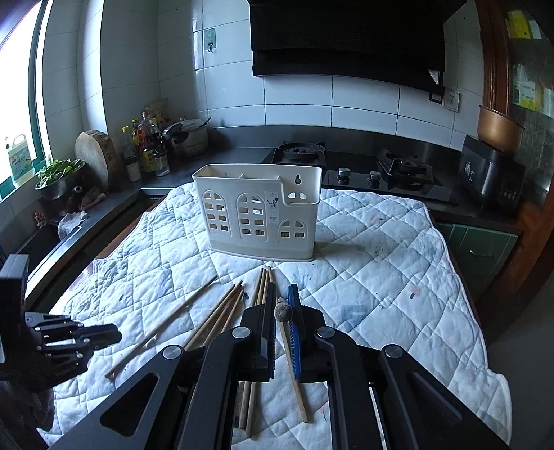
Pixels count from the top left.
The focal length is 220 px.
* **pixel (x=174, y=286)–the white plastic utensil holder at (x=258, y=209) distance:** 184 mm.
* **pixel (x=381, y=141)–pixel (x=243, y=46) distance:** 826 mm.
* **pixel (x=394, y=154)–pixel (x=393, y=125) distance:** 189 mm.
* **pixel (x=409, y=137)–pixel (x=316, y=48) distance:** 610 mm.
